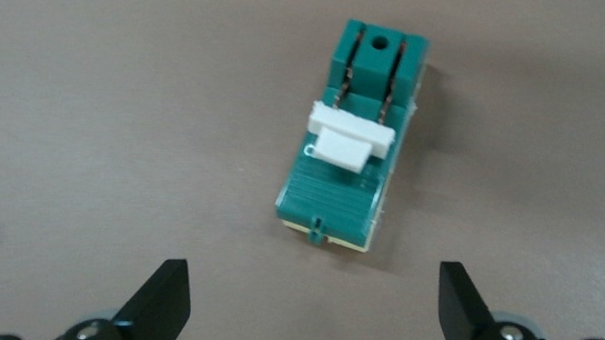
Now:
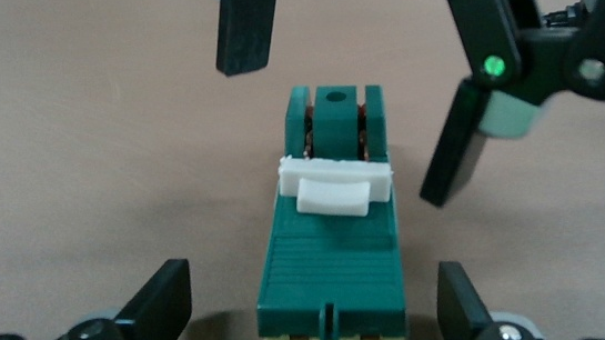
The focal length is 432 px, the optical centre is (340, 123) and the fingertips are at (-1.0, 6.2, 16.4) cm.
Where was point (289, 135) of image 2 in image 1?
[331, 72]
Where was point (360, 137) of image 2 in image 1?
[390, 83]
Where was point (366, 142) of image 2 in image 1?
[392, 93]
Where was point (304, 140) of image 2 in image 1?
[344, 78]
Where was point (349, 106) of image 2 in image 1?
[386, 58]
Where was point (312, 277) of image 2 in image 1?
[314, 196]
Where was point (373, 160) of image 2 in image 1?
[388, 114]
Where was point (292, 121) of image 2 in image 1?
[335, 62]
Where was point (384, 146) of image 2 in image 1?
[404, 103]
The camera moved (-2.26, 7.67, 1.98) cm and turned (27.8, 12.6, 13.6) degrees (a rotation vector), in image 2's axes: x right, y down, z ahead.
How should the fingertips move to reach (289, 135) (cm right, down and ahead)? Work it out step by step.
In image 1: (331, 72)
Lens distortion: small
Without the rotation = (331, 72) rotated by (-27.8, -12.6, -13.6) degrees = (243, 307)
Disparity in y = 307 - 135 = 172 px
Pixels from centre = 307 - 123 = 184 px
Depth = (focal length * move down - pixels from centre * move ahead) / disparity = (432 * 7.67 - 184 * 1.98) / 172 = (3313.44 - 364.32) / 172 = 2949.12 / 172 = 17.1 cm
Right of the camera = (x - centre x) * depth / focal length = (289 - 340) * 17.1 / 432 = -2.0 cm
Down from the camera = (y - centre y) * depth / focal length = (135 - 123) * 17.1 / 432 = 0.5 cm
From the fingertips = (right, down, depth) - fingertips = (-2.0, 0.5, 17.1) - (-1.0, 6.2, 16.4) = (-1.0, -5.7, 0.7) cm
If I closed now, would that point be between the fingertips? no
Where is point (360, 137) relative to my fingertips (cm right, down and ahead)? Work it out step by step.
In image 1: (390, 83)
Lens distortion: small
Without the rotation = (390, 83) rotated by (-27.8, -12.6, -13.6) degrees = (309, 301)
Disparity in y = 301 - 137 = 164 px
Pixels from centre = 301 - 123 = 178 px
Depth = (focal length * move down - pixels from centre * move ahead) / disparity = (432 * 7.67 - 178 * 1.98) / 164 = (3313.44 - 352.44) / 164 = 2961 / 164 = 18.1 cm
Right of the camera = (x - centre x) * depth / focal length = (360 - 340) * 18.1 / 432 = 0.8 cm
Down from the camera = (y - centre y) * depth / focal length = (137 - 123) * 18.1 / 432 = 0.6 cm
From the fingertips = (right, down, depth) - fingertips = (0.8, 0.6, 18.1) - (-1.0, 6.2, 16.4) = (1.8, -5.6, 1.7) cm
If I closed now, would that point be between the fingertips? no
